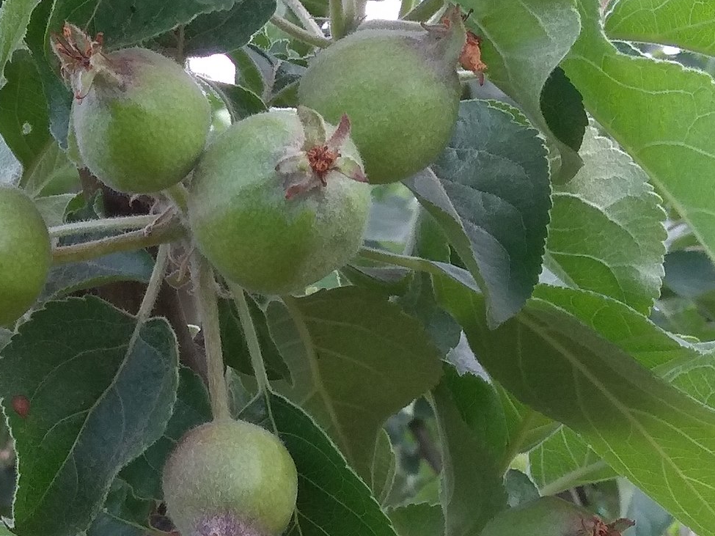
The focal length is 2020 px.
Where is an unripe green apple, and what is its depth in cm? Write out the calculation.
Position in the image: (278, 201)
Endpoints: (238, 282), (320, 116)
Apparent span = √((320 − 238)² + (282 − 116)²) = 185 px
Real span ≈ 2.8 cm
Depth = focal length × real span ÷ apparent span = 2020 × 2.8 ÷ 185 = 30.6 cm
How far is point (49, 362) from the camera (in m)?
0.337
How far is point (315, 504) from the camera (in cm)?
34.0
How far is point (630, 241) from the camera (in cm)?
37.4
